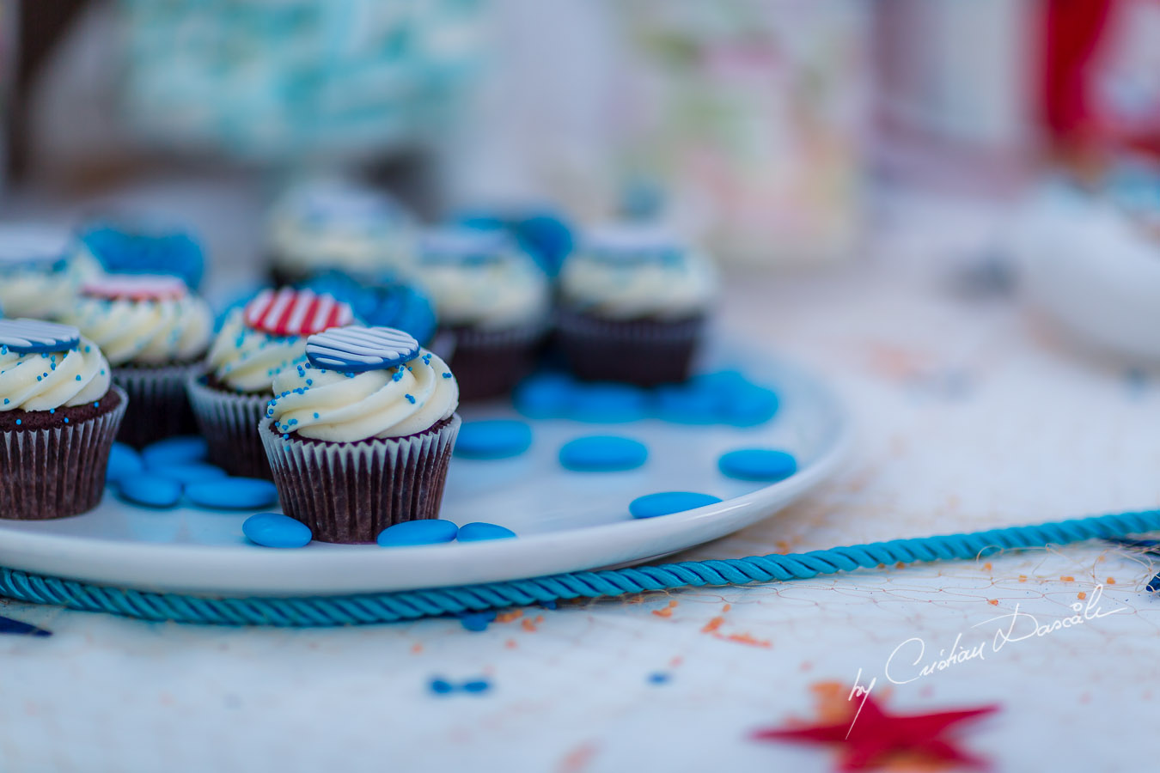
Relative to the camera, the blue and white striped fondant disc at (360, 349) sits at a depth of 44.2 cm.
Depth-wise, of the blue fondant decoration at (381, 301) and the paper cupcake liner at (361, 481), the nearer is the paper cupcake liner.
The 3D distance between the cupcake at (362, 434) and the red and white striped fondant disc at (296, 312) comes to 6.9 cm.
